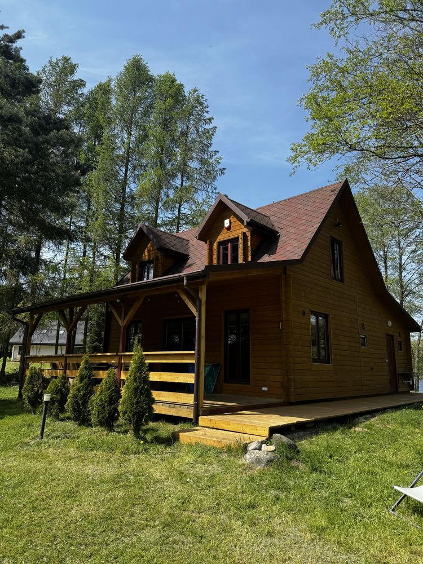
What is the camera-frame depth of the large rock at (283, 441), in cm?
510.2
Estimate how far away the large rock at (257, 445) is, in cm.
512.5
